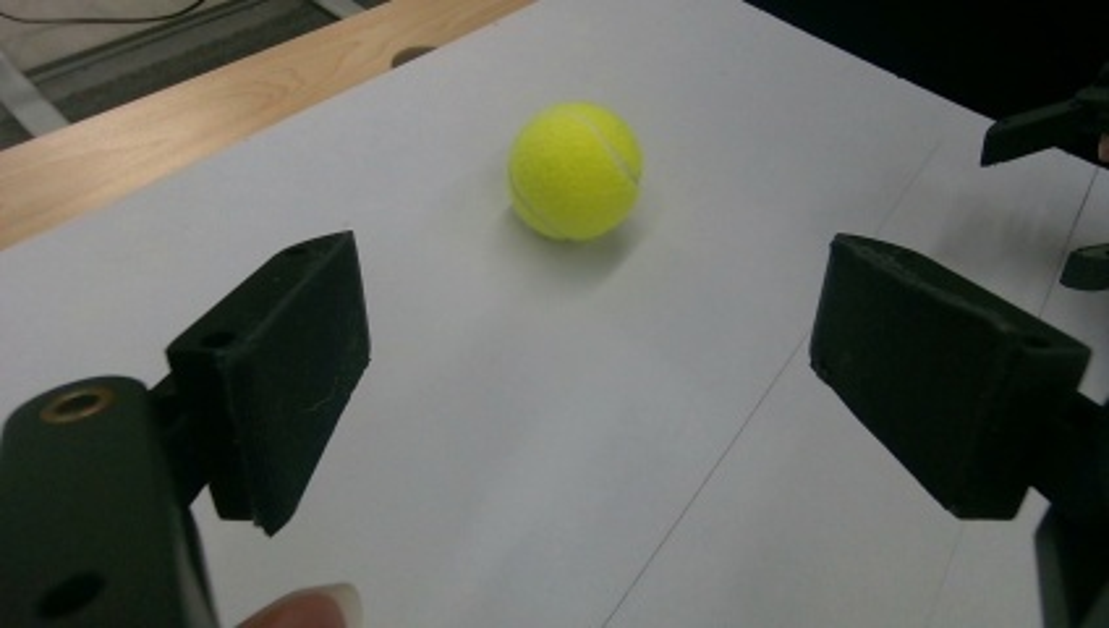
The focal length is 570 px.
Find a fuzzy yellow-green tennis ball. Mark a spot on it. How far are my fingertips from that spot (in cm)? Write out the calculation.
Where the fingertips would meet: at (578, 289), depth ≈ 10.8 cm
Fuzzy yellow-green tennis ball: at (576, 158), depth ≈ 25.2 cm
Ahead = object depth − fingertip depth = 25.2 − 10.8 = 14.4 cm
Right of the fingertips ≈ 0.5 cm
Down from the fingertips ≈ -6.5 cm
Total distance = √(ahead² + right² + down²) = √(14.4² + 0.5² + (-6.5)²) = 15.8 cm
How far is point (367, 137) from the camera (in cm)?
32.7
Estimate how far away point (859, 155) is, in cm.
37.8
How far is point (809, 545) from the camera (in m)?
0.220
